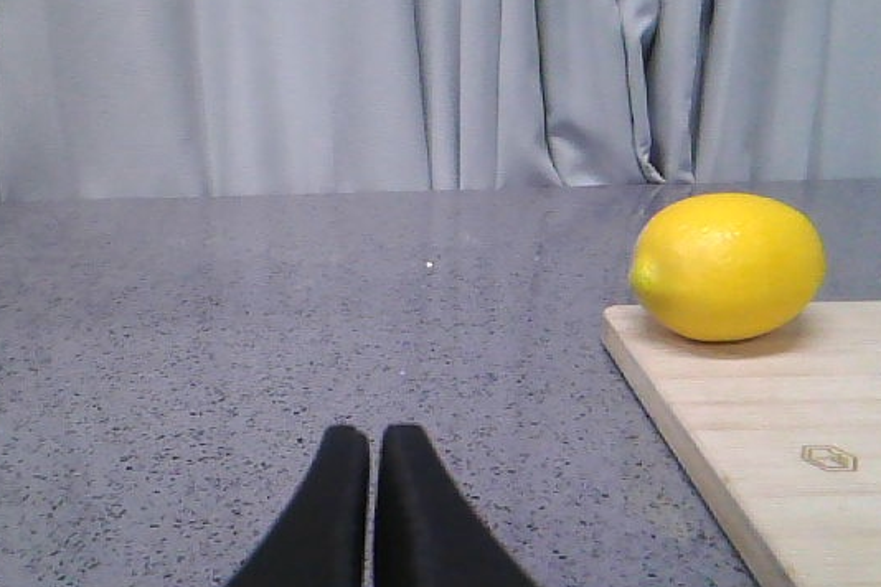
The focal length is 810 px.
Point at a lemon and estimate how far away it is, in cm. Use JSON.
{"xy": [728, 264], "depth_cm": 33.2}
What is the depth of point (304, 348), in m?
0.41
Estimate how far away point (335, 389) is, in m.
0.37
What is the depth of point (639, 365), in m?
0.35
